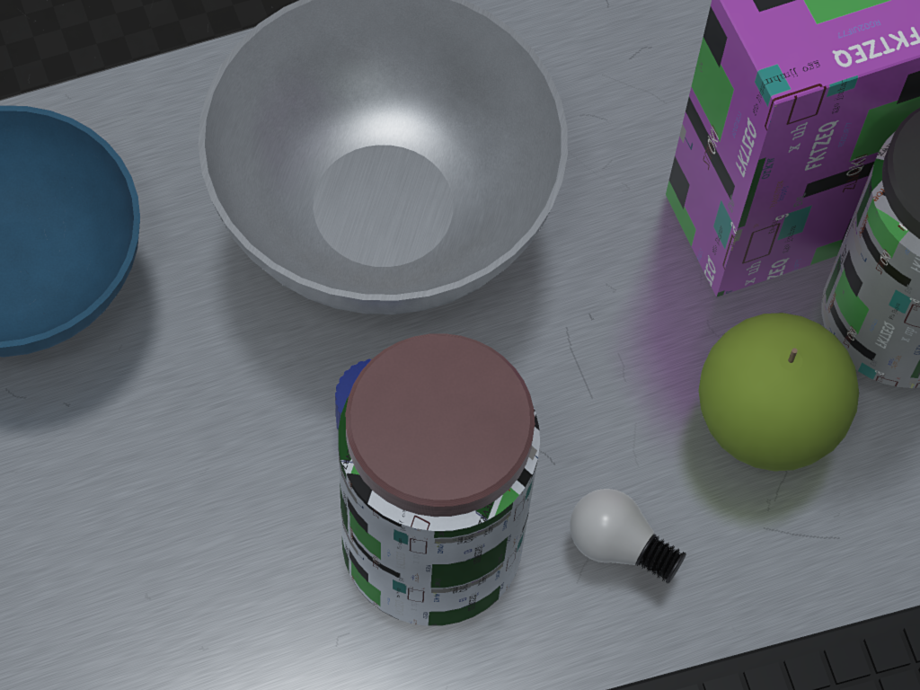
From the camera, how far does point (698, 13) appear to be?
1145 millimetres

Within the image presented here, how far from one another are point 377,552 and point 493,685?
9.9 cm

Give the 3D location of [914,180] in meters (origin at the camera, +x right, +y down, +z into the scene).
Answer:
(0.193, -0.070, 0.937)

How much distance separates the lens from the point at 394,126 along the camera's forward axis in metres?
1.101

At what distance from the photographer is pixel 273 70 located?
1072 mm

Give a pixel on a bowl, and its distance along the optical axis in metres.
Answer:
[383,150], 1.098 metres

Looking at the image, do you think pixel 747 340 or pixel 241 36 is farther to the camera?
pixel 241 36

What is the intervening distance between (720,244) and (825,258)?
7.0 cm

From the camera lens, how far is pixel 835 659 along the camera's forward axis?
3.206 ft

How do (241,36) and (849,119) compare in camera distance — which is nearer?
(849,119)

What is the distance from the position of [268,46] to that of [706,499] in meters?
0.301

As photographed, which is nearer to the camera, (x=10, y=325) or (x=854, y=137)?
(x=854, y=137)

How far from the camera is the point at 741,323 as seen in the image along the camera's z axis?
3.317 ft

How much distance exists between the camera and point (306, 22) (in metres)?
1.067

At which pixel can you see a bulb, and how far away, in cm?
[621, 534], 98.6 cm

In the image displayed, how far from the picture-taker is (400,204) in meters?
1.085

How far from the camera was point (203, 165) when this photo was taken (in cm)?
101.6

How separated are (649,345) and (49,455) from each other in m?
0.288

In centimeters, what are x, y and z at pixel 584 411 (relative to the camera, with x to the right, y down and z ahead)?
(5.9, 3.1, 104.4)
